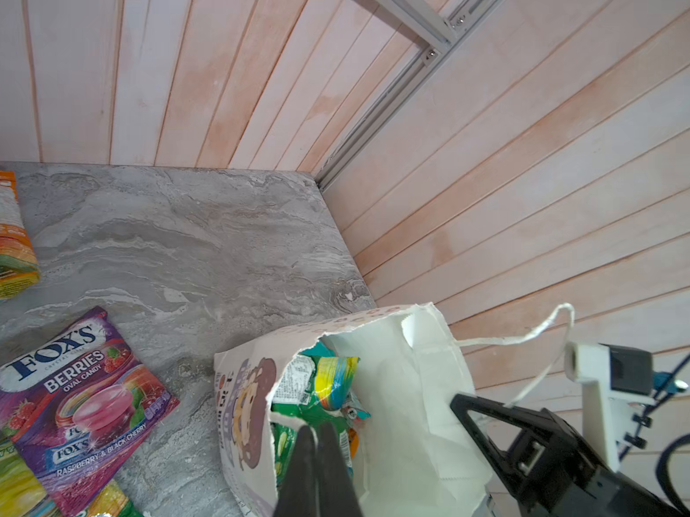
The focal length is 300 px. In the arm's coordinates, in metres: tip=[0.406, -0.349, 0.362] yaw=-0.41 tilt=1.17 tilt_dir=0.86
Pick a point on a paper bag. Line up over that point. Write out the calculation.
Paper bag: pixel (422, 470)
Going straight down, the gripper lands at: (140, 474)
Offset right in the image ~ 0.229 m
Offset up in the image ~ 0.000 m
Image right, in the arm's axes = (cos(yaw), sin(yaw)) = (cos(-0.41), sin(-0.41)) = (0.917, -0.399)
Image up, in the arm's axes = (-sin(yaw), cos(yaw)) = (0.399, 0.917)
Move = offset right * image right + offset up * image up = 0.229 * (0.917, -0.399) + 0.000 * (0.399, 0.917) = (0.210, -0.091) m
New position = tip + move = (0.406, -0.349) + (0.210, -0.091) = (0.616, -0.440) m
Length of the move = sqrt(0.210**2 + (-0.091)**2) = 0.229 m
Lined up to begin with (within 0.02 m)? 0.229 >= 0.02, so no
